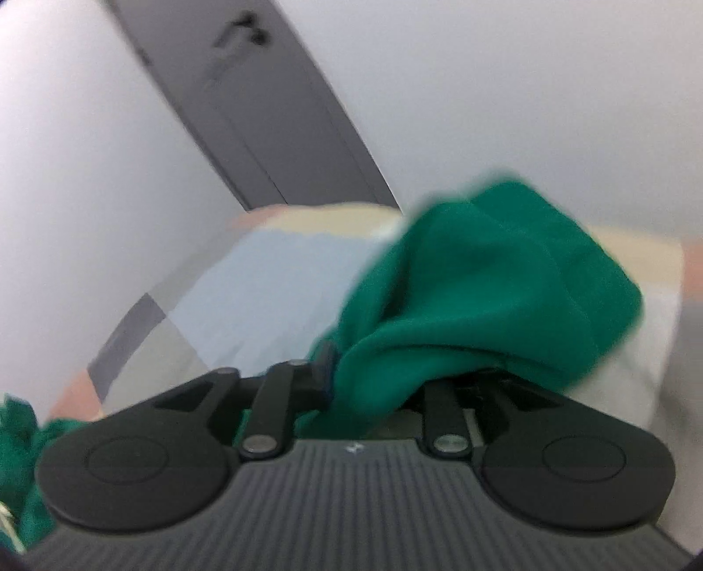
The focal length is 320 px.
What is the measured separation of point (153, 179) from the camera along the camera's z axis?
1.183 metres

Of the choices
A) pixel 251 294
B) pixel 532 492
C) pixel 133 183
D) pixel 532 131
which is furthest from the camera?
pixel 133 183

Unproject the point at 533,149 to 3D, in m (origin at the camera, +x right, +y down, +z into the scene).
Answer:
(0.341, -0.241, 0.534)

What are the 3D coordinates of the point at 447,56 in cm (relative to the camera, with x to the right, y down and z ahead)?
(17.4, -41.7, 50.6)

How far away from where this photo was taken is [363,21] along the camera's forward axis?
534 mm

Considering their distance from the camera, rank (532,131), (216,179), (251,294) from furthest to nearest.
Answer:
(216,179) → (532,131) → (251,294)

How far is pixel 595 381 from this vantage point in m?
0.112

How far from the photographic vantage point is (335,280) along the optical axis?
0.275 meters

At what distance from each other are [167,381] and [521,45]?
0.704 metres

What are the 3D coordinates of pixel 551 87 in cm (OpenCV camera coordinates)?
(34.0, -32.7, 42.6)

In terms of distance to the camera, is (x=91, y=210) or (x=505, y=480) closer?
(x=505, y=480)

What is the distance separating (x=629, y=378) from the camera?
10.4 centimetres

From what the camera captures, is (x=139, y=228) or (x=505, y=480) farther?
(x=139, y=228)

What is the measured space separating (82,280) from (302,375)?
4.753 feet

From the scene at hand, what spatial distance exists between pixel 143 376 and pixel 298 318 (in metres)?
0.228

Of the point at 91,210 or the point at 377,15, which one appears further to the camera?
the point at 91,210

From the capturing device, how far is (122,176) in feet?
3.550

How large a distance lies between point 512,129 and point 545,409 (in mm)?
624

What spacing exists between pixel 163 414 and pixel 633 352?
0.180 m

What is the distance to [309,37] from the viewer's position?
0.621m

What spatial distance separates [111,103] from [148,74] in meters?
0.229

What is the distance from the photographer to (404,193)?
0.853 m

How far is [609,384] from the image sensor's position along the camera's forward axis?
0.356ft
